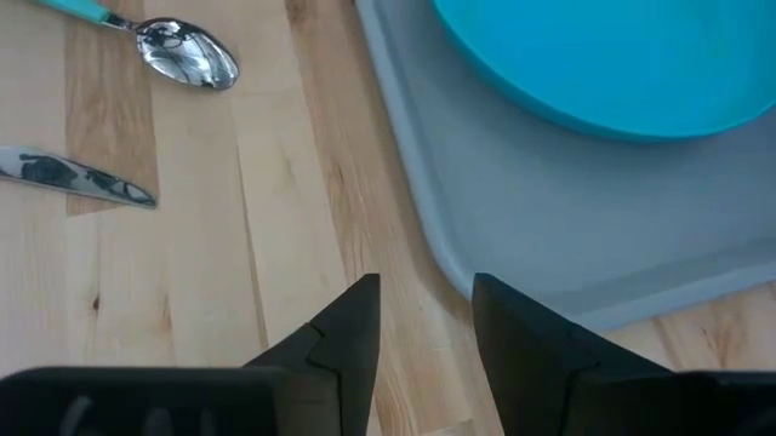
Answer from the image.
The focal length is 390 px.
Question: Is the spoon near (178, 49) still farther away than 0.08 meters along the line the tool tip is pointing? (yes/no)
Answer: yes

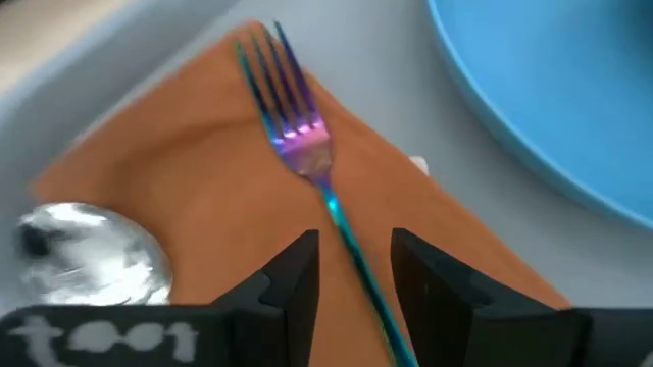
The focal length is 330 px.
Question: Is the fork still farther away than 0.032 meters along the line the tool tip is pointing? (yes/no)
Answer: yes

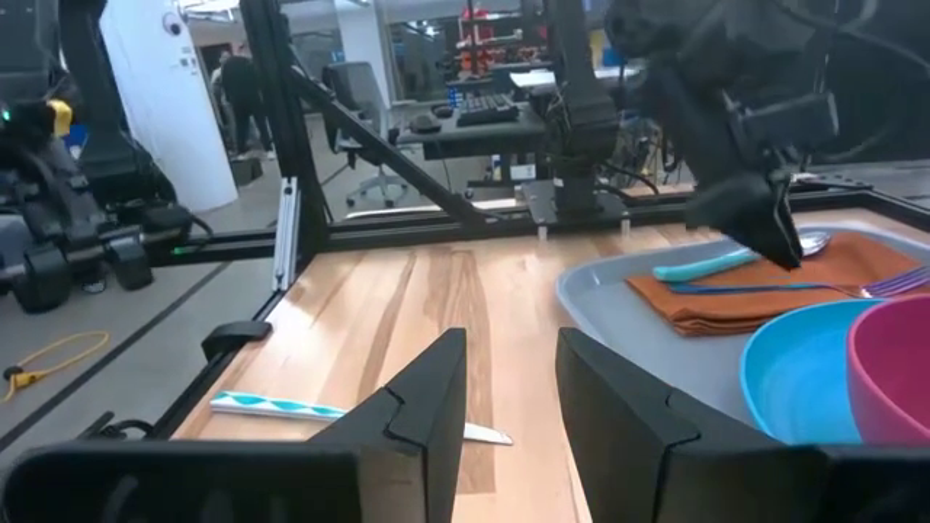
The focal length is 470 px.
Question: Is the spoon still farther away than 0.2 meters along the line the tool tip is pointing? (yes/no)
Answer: yes

